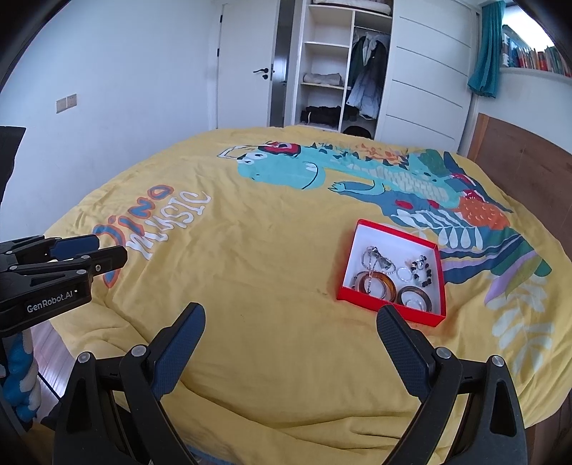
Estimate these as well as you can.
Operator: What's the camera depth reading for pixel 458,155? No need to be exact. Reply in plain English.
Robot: Close to 88 centimetres.
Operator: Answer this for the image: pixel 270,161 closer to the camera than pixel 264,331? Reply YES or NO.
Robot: NO
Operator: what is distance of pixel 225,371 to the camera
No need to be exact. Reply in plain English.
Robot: 25 centimetres.
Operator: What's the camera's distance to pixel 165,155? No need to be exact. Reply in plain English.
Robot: Pixel 165,155 sits about 88 centimetres away.
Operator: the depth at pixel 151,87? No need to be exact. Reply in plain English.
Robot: The camera is 124 centimetres from pixel 151,87.
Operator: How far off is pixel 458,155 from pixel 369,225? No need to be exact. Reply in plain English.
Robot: My estimate is 96 centimetres.
